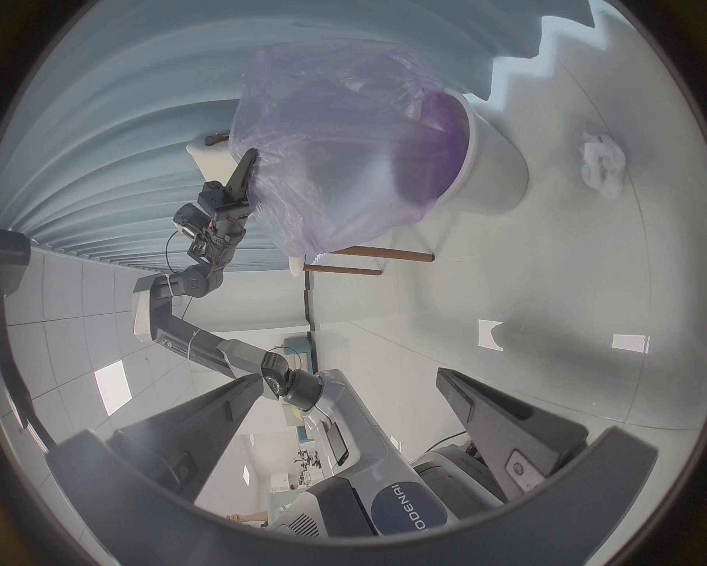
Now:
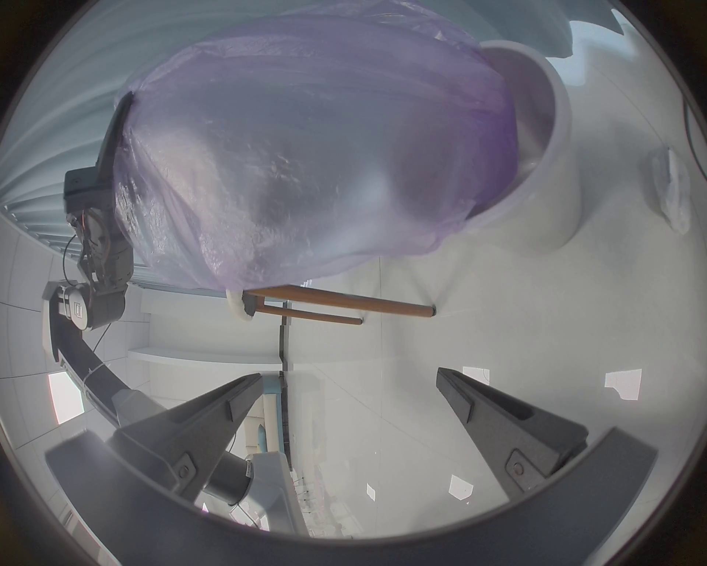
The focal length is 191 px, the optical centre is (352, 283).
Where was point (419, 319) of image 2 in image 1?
[425, 265]
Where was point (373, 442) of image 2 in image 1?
[394, 368]
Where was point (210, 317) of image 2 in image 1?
[238, 290]
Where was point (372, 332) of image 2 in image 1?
[391, 282]
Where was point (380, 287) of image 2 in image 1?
[394, 242]
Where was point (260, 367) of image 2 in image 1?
[289, 330]
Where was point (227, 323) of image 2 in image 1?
[255, 294]
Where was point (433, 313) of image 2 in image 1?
[432, 259]
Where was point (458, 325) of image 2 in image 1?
[448, 265]
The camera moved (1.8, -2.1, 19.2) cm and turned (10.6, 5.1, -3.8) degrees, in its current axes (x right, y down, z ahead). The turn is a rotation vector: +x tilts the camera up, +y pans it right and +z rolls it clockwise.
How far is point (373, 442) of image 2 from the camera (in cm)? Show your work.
In image 1: (394, 368)
Lens distortion: too large to triangulate
Depth: about 57.5 cm
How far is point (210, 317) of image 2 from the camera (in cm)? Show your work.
In image 1: (238, 290)
Lens distortion: too large to triangulate
Depth: about 280.8 cm
